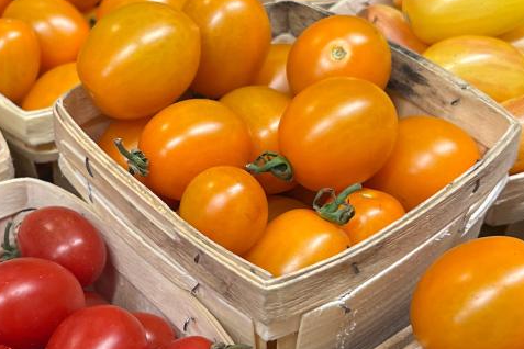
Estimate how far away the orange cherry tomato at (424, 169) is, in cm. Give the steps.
Edge pixels: (461, 128), (405, 211)
Real size ~ 3.2 cm
Apparent size = sqrt((461 - 405)**2 + (211 - 128)**2) = 100 px
Focal length ~ 930 px
Distance from the camera = focal length * real size / apparent size = 930 * 3.2 / 100 = 29.8 cm
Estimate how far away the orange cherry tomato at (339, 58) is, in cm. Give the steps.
Edge pixels: (287, 57), (392, 57)
Real size ~ 3.5 cm
Apparent size = 392 - 287 = 105 px
Distance from the camera = focal length * real size / apparent size = 930 * 3.5 / 105 = 31.0 cm
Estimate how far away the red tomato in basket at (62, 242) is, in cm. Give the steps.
Edge pixels: (20, 221), (106, 264)
Real size ~ 3.1 cm
Apparent size = sqrt((106 - 20)**2 + (264 - 221)**2) = 96 px
Distance from the camera = focal length * real size / apparent size = 930 * 3.1 / 96 = 30.0 cm
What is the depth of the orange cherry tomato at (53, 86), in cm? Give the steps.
Edge pixels: (22, 108), (76, 63)
Real size ~ 2.9 cm
Apparent size = sqrt((76 - 22)**2 + (108 - 63)**2) = 70 px
Distance from the camera = focal length * real size / apparent size = 930 * 2.9 / 70 = 38.5 cm
